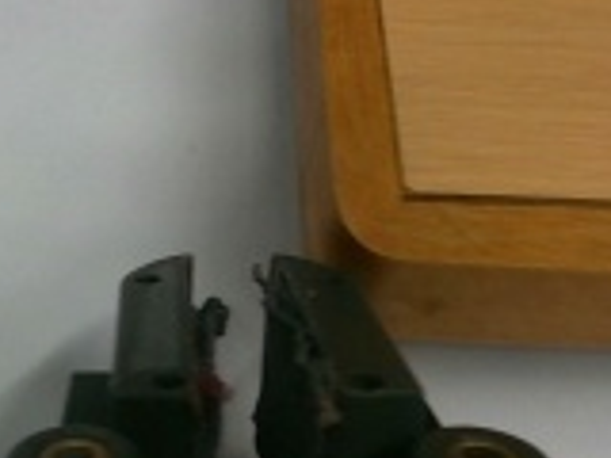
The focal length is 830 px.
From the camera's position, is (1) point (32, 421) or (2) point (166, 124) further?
(2) point (166, 124)

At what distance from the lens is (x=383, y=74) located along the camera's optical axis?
106 millimetres

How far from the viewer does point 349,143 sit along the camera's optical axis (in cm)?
9.8

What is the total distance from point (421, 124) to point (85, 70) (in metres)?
0.066

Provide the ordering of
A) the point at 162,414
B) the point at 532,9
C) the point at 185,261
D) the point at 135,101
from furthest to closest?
the point at 135,101 > the point at 532,9 > the point at 185,261 > the point at 162,414

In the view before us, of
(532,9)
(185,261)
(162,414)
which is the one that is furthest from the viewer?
(532,9)

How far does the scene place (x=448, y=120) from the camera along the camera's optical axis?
104 millimetres

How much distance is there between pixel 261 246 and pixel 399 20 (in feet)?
0.126

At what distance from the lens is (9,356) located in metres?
0.111

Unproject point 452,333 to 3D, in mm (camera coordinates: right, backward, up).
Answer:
(17, -104, -13)

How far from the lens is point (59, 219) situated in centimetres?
12.5

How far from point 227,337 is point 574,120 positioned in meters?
0.050

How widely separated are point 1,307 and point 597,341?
0.270ft

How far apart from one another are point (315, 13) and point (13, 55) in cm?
5.9

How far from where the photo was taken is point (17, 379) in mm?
110

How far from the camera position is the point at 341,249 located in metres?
0.093

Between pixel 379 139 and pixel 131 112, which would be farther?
pixel 131 112

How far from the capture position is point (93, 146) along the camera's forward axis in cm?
13.3

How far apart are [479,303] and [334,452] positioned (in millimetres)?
40

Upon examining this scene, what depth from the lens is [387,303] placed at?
97 millimetres

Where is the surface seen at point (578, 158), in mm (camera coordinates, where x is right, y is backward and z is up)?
(31, -105, 8)

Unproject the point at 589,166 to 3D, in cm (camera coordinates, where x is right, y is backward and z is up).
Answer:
(3.2, -10.5, 0.7)

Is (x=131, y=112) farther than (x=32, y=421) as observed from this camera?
Yes
